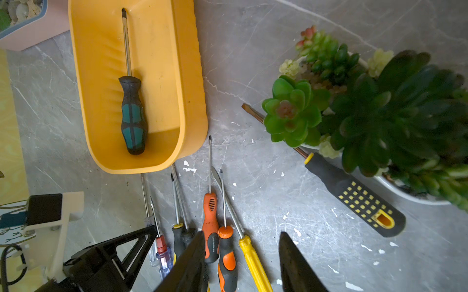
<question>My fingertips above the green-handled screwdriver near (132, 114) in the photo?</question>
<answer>No.</answer>
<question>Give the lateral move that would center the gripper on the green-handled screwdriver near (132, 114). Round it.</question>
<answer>About 0.16 m left.</answer>
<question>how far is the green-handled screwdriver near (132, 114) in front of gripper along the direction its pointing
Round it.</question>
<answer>0.18 m forward.</answer>
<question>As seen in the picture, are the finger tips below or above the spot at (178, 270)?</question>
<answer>In the picture, the finger tips are above the spot at (178, 270).</answer>
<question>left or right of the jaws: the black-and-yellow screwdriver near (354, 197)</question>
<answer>Right, as far as I can tell.</answer>
